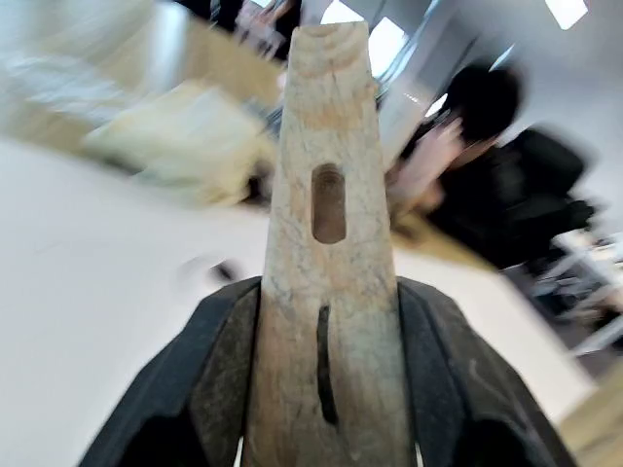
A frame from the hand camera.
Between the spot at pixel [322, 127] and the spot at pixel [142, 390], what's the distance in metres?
~0.101 meters.

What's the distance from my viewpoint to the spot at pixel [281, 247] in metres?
~0.093 meters.

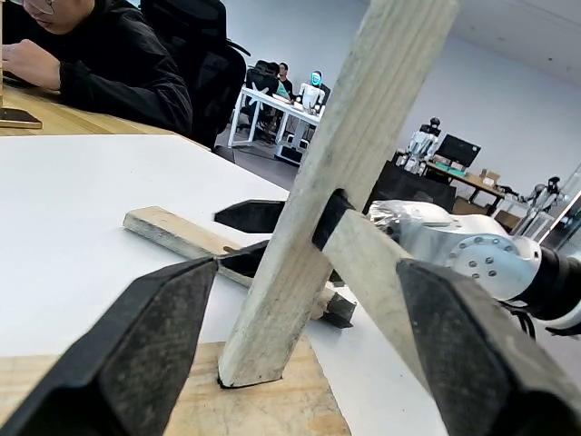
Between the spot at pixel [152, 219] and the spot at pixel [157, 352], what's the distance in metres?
~0.247 meters.

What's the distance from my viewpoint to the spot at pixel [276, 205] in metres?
~0.231 meters.

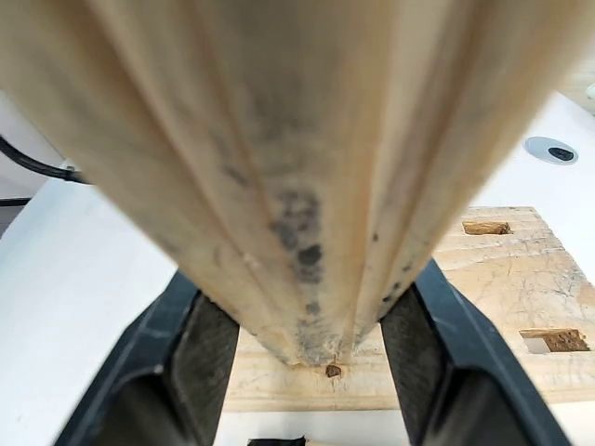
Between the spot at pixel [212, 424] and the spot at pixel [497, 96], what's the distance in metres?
~0.086 meters.

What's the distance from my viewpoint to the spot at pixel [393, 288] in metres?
~0.066 meters.

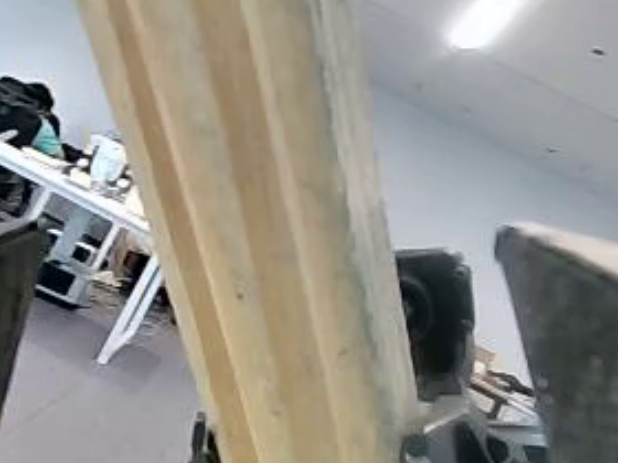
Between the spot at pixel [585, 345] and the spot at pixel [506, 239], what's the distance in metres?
~0.022 meters.

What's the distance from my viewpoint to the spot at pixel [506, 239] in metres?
~0.096 meters.

